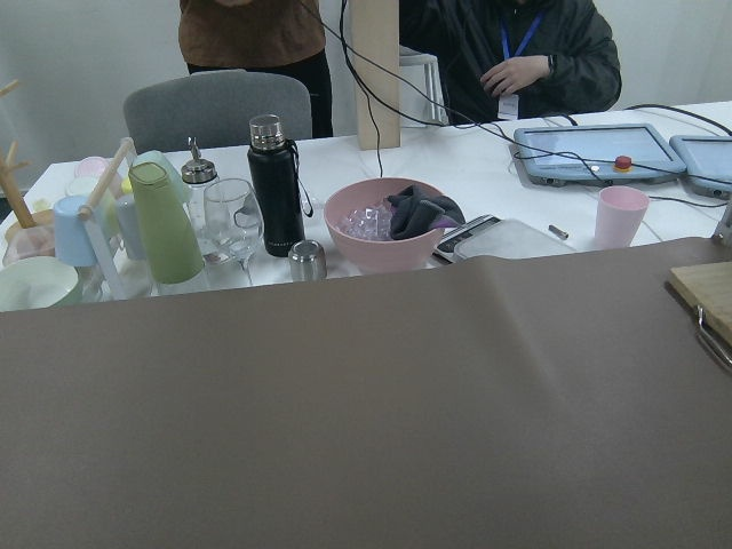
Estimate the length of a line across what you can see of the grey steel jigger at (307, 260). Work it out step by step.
Actual span ≈ 5.4 cm
Edges: (289, 263), (324, 258)
Span in the image = √((324 − 289)² + (263 − 258)²) = 35 px
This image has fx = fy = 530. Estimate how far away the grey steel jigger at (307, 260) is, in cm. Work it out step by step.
Depth = focal length × actual span / span in the image = 530 × 5.4 / 35 = 81.8 cm
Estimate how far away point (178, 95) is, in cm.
125.4
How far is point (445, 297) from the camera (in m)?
0.638
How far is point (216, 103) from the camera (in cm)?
127.9
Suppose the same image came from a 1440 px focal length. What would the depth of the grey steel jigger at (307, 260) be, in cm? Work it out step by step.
Depth = focal length × actual span / span in the image = 1440 × 5.4 / 35 = 222.2 cm
